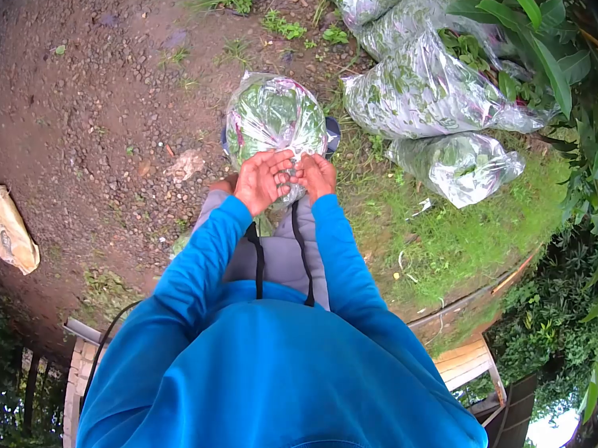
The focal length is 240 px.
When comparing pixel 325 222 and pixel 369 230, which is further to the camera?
pixel 369 230

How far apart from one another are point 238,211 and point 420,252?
1663 millimetres

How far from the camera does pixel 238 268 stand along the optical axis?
516mm

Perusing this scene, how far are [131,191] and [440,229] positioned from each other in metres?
1.845

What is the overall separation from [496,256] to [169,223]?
2.574 metres

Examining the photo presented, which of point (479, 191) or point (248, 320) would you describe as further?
point (479, 191)

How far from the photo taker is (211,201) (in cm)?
58.1

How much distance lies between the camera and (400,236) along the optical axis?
1520mm

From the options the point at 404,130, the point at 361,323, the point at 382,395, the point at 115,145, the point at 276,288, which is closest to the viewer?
the point at 382,395

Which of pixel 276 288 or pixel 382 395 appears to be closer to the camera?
pixel 382 395

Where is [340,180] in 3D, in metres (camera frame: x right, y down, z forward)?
(0.204, -0.214, 1.174)

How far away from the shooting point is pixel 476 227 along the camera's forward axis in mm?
1421

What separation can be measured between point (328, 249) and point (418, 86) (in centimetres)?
49.0

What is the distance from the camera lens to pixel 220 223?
407mm

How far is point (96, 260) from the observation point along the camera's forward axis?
1.217m

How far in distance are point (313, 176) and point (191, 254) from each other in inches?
10.15

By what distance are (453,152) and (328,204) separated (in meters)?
0.455

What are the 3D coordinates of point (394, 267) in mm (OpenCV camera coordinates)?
(736, 327, 1754)

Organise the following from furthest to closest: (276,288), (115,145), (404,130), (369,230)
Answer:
(369,230) → (115,145) → (404,130) → (276,288)

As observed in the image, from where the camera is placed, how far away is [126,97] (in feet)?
2.437

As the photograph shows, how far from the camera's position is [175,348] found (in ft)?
0.822

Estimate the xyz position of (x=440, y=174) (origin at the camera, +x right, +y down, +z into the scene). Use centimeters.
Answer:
(44.8, -16.0, 67.0)

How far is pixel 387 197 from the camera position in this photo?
1.288 metres
